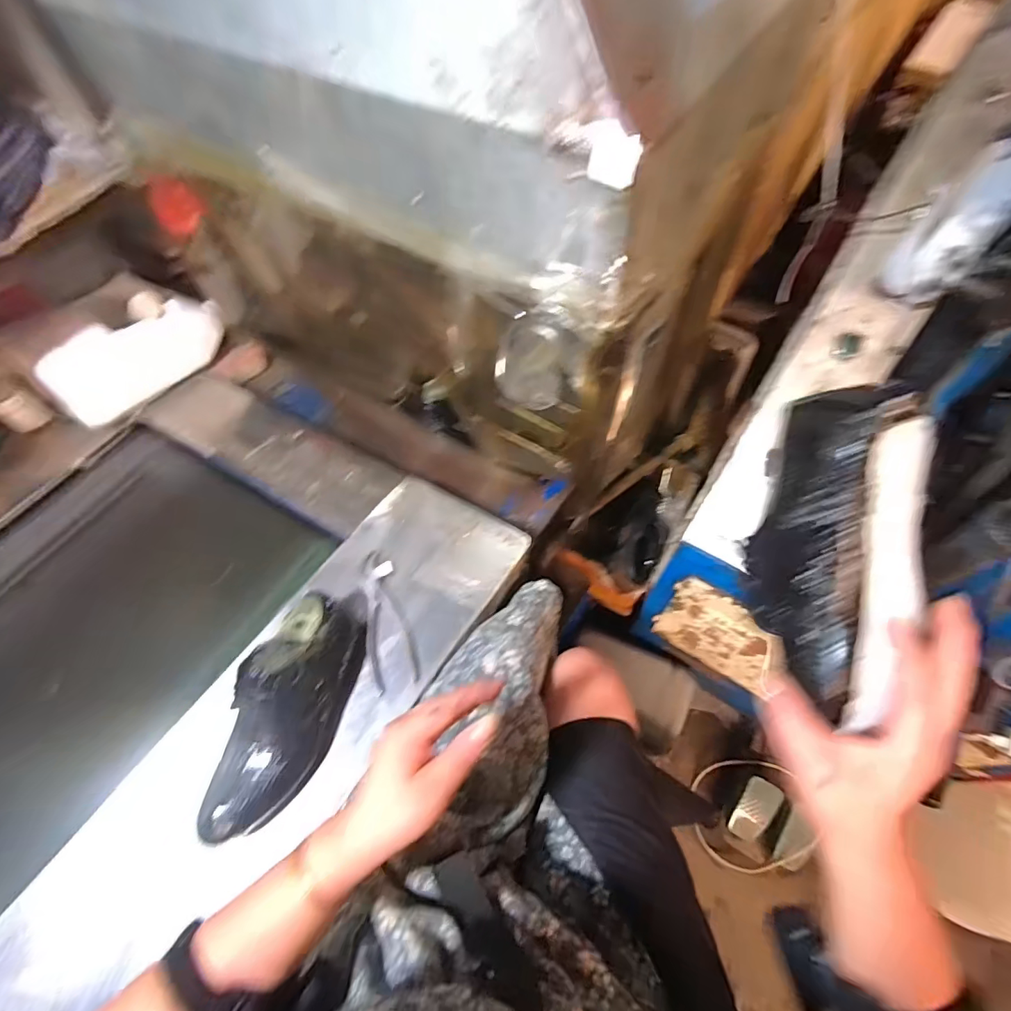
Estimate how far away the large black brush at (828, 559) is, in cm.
32.2
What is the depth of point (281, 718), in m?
0.50
